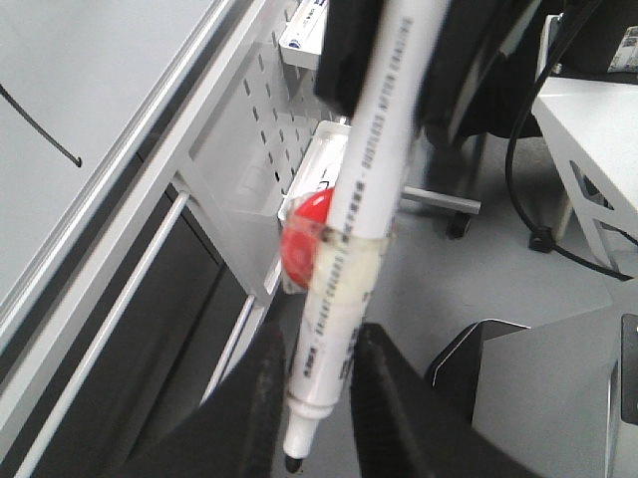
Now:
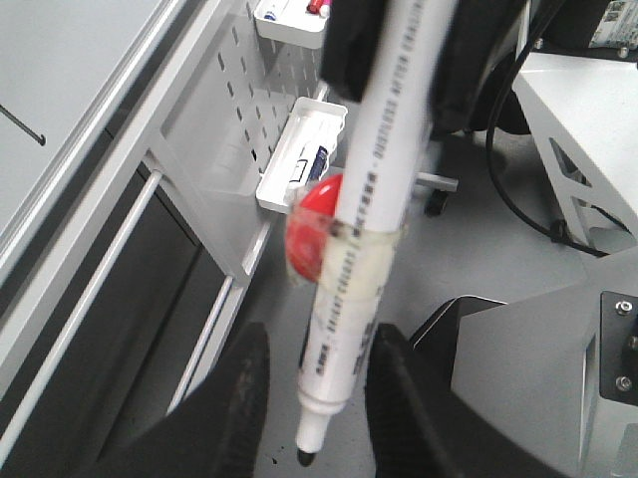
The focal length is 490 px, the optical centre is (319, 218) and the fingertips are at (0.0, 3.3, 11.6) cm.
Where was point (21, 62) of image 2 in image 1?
[62, 89]
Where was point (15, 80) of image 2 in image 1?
[55, 105]
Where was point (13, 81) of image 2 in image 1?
[53, 106]
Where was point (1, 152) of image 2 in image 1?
[41, 173]
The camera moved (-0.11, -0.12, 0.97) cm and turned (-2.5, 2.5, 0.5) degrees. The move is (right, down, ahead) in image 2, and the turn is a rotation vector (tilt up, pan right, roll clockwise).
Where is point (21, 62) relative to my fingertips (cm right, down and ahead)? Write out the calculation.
Same point in image 1: (62, 89)
Lens distortion: small
With the camera's turn undone = (62, 89) rotated by (2.5, -2.5, -0.5) degrees = (29, 65)
Shift in x = 29 - 21 = 8 px, too small to triangulate
Depth ≈ 28.3 cm
Right of the camera ≈ -17.0 cm
Down from the camera ≈ -8.9 cm
From the fingertips = (right, down, depth) - fingertips = (-17.0, -8.9, 28.3) - (0.0, 3.3, 11.6) = (-17.0, -12.2, 16.7) cm
Would the fingertips close on that exact spot? no
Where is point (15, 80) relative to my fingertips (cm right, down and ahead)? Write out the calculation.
Same point in image 1: (55, 105)
Lens distortion: small
With the camera's turn undone = (55, 105) rotated by (2.5, -2.5, -0.5) degrees = (22, 82)
Shift in x = 22 - 15 = 7 px, too small to triangulate
Depth ≈ 28.2 cm
Right of the camera ≈ -17.3 cm
Down from the camera ≈ -7.9 cm
From the fingertips = (right, down, depth) - fingertips = (-17.3, -7.9, 28.2) - (0.0, 3.3, 11.6) = (-17.3, -11.2, 16.6) cm
Would the fingertips close on that exact spot? no
